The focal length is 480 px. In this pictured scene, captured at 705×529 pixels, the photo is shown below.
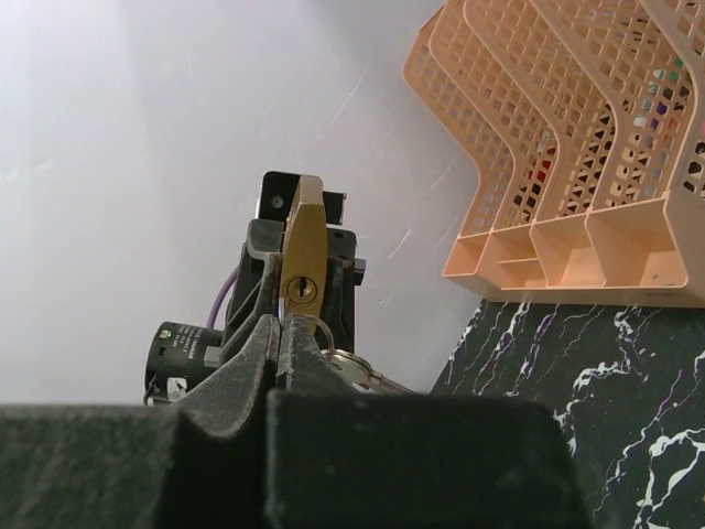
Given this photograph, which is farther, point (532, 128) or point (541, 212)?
point (532, 128)

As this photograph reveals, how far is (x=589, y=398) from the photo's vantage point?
50.8 cm

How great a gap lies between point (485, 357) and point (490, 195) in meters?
0.243

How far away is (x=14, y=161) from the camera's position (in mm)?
628

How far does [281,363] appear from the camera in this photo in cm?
10.1

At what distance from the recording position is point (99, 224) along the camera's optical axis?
0.667 meters

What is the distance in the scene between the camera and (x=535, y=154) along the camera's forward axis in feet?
2.279

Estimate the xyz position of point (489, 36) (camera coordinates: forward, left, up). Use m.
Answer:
(0.571, -0.158, 0.264)

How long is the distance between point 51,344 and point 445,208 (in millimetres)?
644

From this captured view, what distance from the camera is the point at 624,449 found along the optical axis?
0.451 meters

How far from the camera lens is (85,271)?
67.2 centimetres

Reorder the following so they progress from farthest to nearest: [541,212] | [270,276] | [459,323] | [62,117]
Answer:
1. [459,323]
2. [62,117]
3. [541,212]
4. [270,276]

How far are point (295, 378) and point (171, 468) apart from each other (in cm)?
5.4

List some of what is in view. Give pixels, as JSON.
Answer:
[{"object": "small silver key", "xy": [357, 368]}]

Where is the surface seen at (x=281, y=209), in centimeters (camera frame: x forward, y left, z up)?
(32.2, 4.9, 3.7)

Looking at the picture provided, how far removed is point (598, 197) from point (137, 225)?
23.28 inches

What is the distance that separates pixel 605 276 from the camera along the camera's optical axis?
50.2 centimetres

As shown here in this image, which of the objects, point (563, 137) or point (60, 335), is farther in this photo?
point (60, 335)
